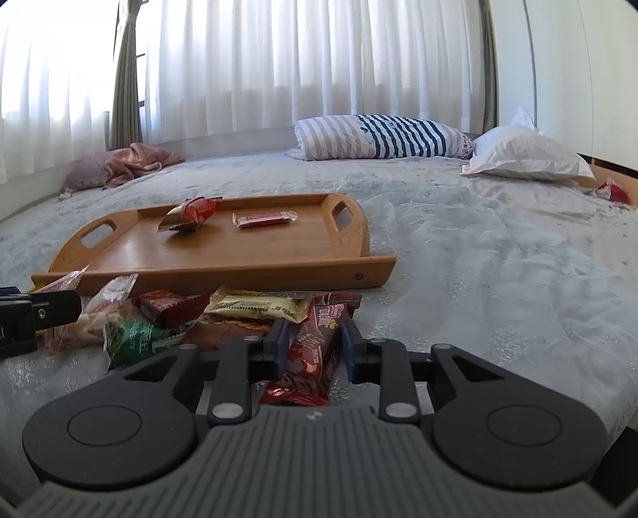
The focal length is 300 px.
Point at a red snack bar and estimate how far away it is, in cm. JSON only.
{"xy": [258, 220], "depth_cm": 37.0}
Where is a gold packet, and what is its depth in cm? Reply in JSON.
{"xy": [227, 301], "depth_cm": 20.1}
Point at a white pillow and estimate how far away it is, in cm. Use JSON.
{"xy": [514, 150], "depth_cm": 79.9}
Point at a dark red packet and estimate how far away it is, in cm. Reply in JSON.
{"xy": [164, 308], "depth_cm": 17.2}
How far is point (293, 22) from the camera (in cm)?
136.4
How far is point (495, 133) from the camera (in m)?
1.144
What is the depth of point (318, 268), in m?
0.228
